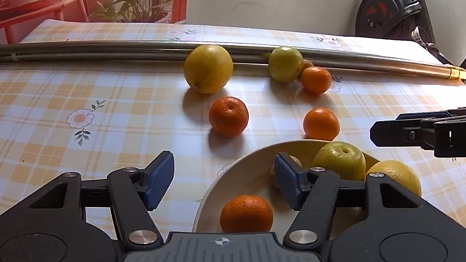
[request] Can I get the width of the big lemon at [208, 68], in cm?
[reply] roughly 5.3cm
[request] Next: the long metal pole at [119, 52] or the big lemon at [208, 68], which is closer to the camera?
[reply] the big lemon
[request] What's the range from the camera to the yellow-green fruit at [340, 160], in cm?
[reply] roughly 19.3cm
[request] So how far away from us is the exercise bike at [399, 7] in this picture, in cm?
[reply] roughly 105.0cm
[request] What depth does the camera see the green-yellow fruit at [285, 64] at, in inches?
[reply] roughly 13.2in
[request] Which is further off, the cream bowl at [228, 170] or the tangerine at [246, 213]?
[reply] the cream bowl
